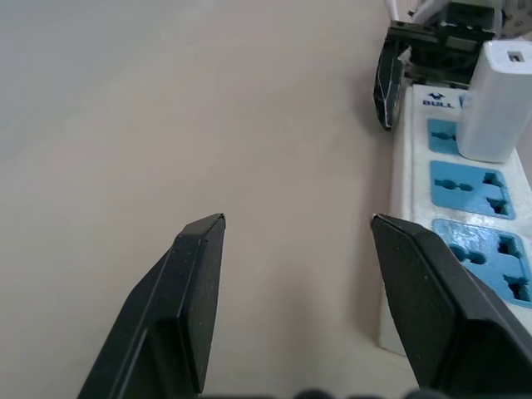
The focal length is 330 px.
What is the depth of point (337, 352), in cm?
12.9
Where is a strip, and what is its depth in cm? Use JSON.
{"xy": [422, 187], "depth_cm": 15.9}
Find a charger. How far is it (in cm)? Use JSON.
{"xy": [499, 100], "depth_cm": 14.6}
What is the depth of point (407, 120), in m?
0.200
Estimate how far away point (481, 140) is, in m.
0.162
